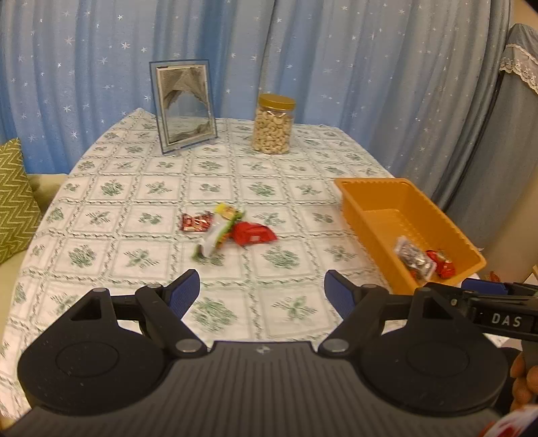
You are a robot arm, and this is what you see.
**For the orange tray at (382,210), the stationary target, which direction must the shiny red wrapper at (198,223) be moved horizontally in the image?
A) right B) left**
A

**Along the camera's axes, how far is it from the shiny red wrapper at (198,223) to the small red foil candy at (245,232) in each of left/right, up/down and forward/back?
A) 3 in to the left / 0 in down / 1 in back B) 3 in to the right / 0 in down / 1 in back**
B

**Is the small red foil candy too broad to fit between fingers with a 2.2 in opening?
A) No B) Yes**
A

